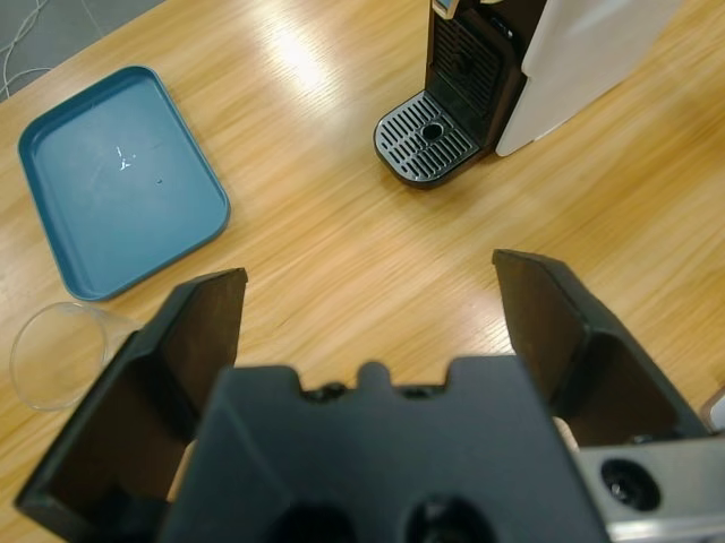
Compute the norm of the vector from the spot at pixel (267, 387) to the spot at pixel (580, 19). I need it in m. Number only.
0.271
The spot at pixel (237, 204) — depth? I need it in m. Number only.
0.328
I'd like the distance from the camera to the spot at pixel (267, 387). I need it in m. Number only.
0.055
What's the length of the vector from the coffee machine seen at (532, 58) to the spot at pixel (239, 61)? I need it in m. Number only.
0.311
